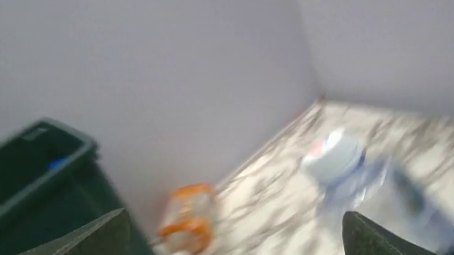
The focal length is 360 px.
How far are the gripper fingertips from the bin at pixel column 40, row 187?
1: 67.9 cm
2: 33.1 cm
2
